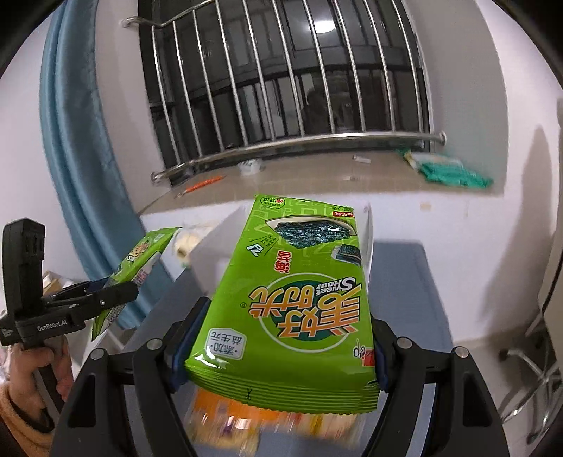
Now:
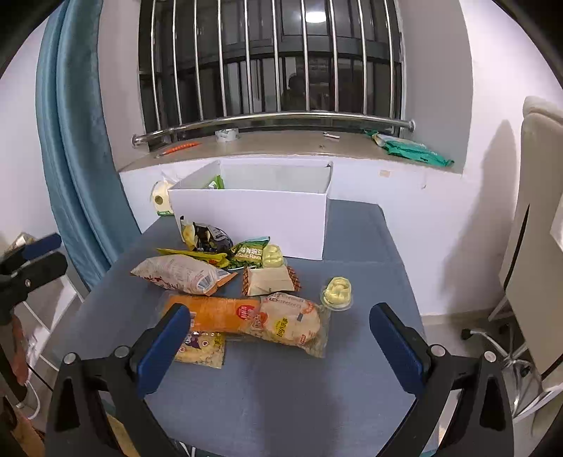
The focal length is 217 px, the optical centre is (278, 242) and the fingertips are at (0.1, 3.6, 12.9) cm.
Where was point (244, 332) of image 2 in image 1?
[278, 425]
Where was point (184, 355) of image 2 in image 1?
[218, 444]
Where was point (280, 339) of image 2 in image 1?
[316, 432]
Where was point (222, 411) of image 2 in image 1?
out of view
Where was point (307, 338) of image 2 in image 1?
[343, 429]
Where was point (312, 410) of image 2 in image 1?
out of view
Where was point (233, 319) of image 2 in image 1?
[268, 412]
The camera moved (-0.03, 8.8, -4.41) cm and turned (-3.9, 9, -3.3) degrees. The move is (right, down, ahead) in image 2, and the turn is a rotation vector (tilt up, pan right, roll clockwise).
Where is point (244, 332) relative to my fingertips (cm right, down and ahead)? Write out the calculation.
Match in image 1: (278, 425)
Lens distortion: too large to triangulate
Depth ≈ 23.5 cm
Right of the camera ≈ -4.0 cm
Down from the camera ≈ 10.5 cm
From the fingertips = (right, down, depth) - fingertips = (-4.0, 10.5, 23.5) - (0.1, 3.6, 12.9) = (-4.1, 6.9, 10.6) cm
If I closed now, would that point be between the fingertips? no
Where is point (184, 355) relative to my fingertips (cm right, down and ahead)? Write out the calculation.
Match in image 1: (218, 444)
Lens distortion: too large to triangulate
Depth ≈ 20.9 cm
Right of the camera ≈ -10.9 cm
Down from the camera ≈ 13.1 cm
From the fingertips = (right, down, depth) - fingertips = (-10.9, 13.1, 20.9) - (0.1, 3.6, 12.9) = (-11.0, 9.5, 8.0) cm
If I closed now, would that point be between the fingertips? no
